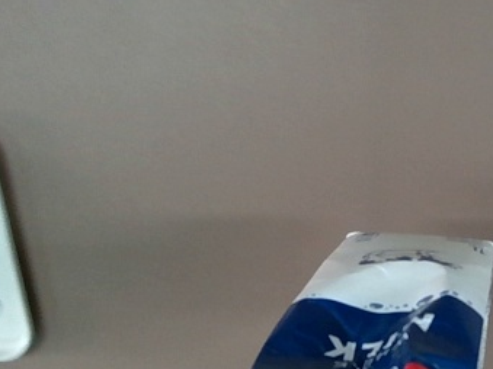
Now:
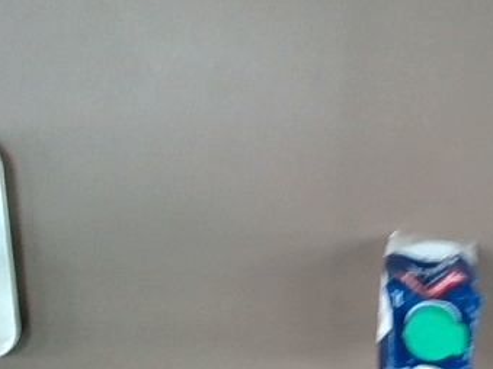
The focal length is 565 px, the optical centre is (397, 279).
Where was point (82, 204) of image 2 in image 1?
[87, 190]
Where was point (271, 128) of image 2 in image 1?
[294, 97]
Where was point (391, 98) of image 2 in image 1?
[426, 58]
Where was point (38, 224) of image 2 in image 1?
[39, 214]
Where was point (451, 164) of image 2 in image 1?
[492, 128]
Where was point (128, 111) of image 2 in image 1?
[131, 84]
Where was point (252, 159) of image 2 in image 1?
[275, 131]
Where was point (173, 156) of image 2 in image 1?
[187, 132]
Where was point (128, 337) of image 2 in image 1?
[151, 328]
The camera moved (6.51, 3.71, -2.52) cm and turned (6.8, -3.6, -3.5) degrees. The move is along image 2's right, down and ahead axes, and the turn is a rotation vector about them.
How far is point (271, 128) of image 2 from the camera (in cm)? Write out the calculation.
In image 1: (294, 97)
Lens distortion: small
With the camera's turn undone = (294, 97) rotated by (-6.8, 3.6, 3.5) degrees = (342, 165)
Disparity in x = 342 − 271 = 71 px
Pixels from centre = 342 − 397 = -55 px
Depth = (focal length × move right − pixels from centre × move ahead) / disparity = (565 × 6.51 − (-55) × (-2.52)) / 71 = (3678.15 − 138.6) / 71 = 3539.55 / 71 = 49.9 cm
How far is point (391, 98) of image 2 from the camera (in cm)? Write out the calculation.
In image 1: (426, 58)
Lens distortion: small
With the camera's turn undone = (426, 58) rotated by (-6.8, 3.6, 3.5) degrees = (471, 134)
Disparity in x = 471 − 391 = 80 px
Pixels from centre = 471 − 397 = 74 px
Depth = (focal length × move right − pixels from centre × move ahead) / disparity = (565 × 6.51 − 74 × (-2.52)) / 80 = (3678.15 − (-186.48)) / 80 = 3864.63 / 80 = 48.3 cm
